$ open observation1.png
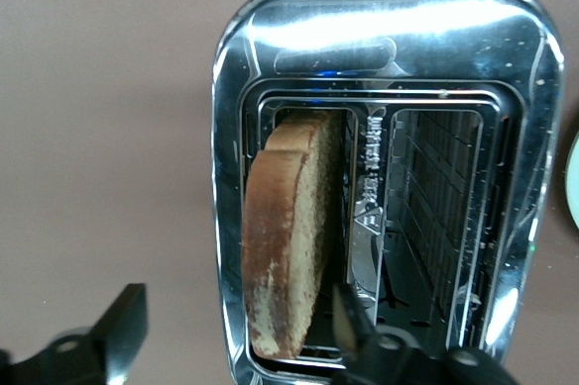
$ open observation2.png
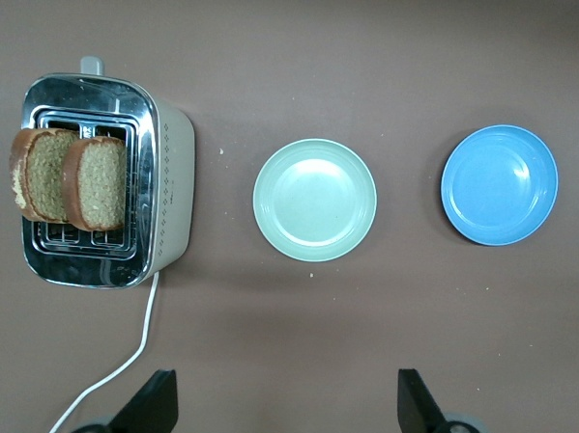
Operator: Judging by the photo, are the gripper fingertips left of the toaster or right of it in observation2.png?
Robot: right
